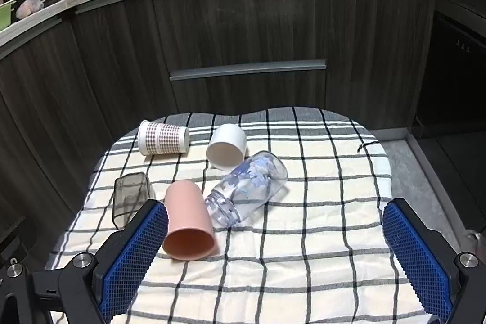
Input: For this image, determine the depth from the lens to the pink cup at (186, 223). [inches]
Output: 12.7 inches
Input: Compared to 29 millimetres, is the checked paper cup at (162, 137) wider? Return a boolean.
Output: true
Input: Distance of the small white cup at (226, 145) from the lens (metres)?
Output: 0.464 metres
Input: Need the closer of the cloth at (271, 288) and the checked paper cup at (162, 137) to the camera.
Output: the cloth
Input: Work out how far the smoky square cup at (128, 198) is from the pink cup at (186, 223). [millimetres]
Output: 123 millimetres
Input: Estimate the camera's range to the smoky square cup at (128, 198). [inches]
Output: 14.7 inches
